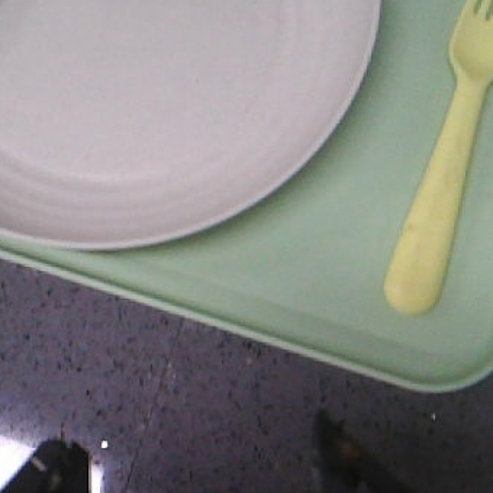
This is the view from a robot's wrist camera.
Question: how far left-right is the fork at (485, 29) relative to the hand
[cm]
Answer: I'd say 12.5 cm right.

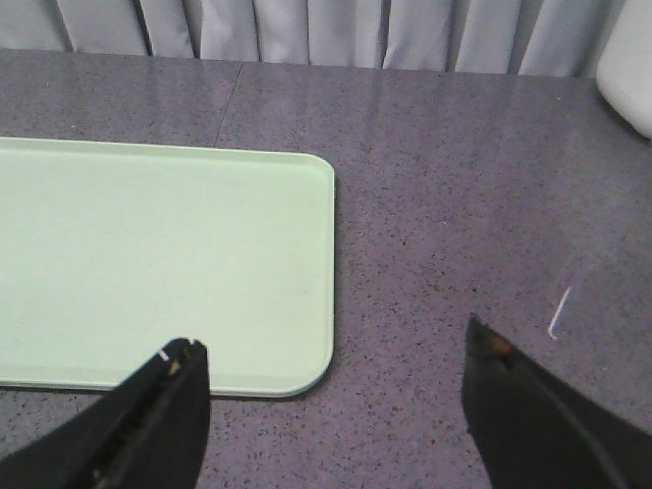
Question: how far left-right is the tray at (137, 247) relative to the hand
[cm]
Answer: I'd say 15.3 cm left.

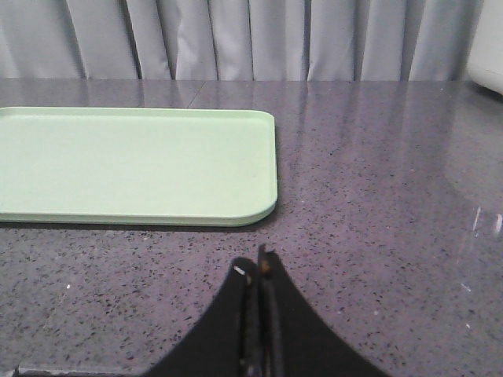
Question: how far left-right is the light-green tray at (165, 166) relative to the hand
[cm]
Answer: I'd say 8.6 cm left.

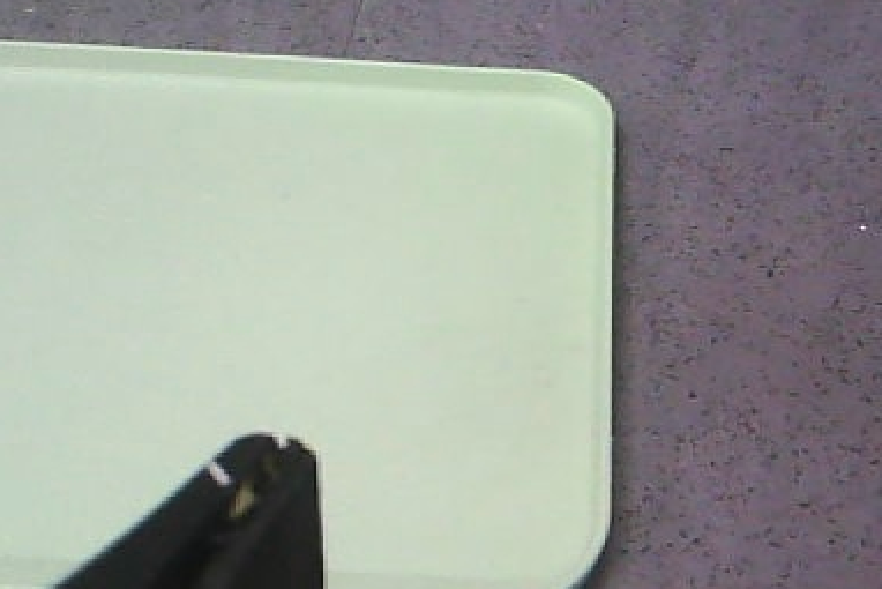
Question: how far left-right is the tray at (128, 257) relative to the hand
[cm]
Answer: I'd say 16.8 cm left.

